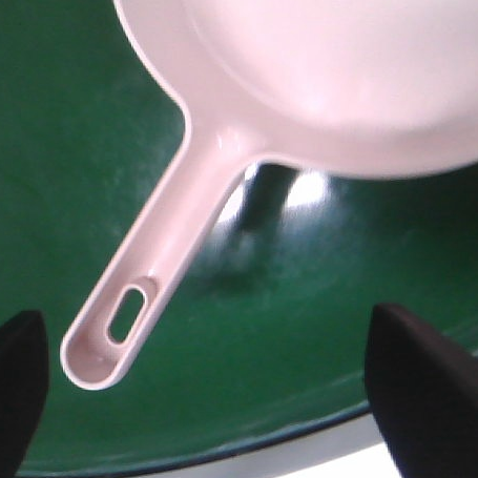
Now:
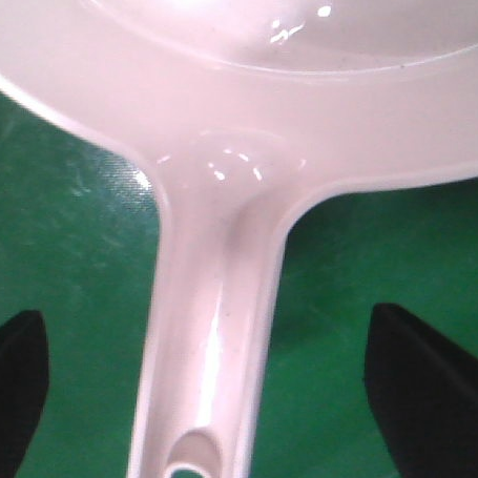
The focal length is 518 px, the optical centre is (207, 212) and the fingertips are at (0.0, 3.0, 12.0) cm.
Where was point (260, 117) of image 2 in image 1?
[258, 120]
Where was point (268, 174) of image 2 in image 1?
[243, 149]
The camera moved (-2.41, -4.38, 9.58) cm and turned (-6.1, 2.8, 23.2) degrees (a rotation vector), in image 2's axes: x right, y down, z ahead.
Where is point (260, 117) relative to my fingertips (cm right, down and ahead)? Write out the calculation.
Same point in image 1: (258, 120)
Lens distortion: small
Corrected for the turn = (258, 120) rotated by (6.1, -2.8, -23.2) degrees = (182, 55)
Shift in x = 182 − 260 = -78 px
Pixels from centre = 182 − 207 = -25 px
Depth = (focal length × move right − pixels from centre × move ahead) / shift = (518 × (-2.41) − (-25) × 9.58) / (-78) = (-1248.38 − (-239.5)) / (-78) = -1008.88 / (-78) = 12.9 cm
Right of the camera = (x − centre x) × depth / focal length = (260 − 207) × 12.9 / 518 = 1.3 cm
Down from the camera = (y − centre y) × depth / focal length = (117 − 212) × 12.9 / 518 = -2.4 cm
Offset = (right, down, depth) − fingertips = (1.3, -2.4, 12.9) − (0.0, 3.0, 12.0) = (1.3, -5.4, 0.9) cm
Between the fingers? no
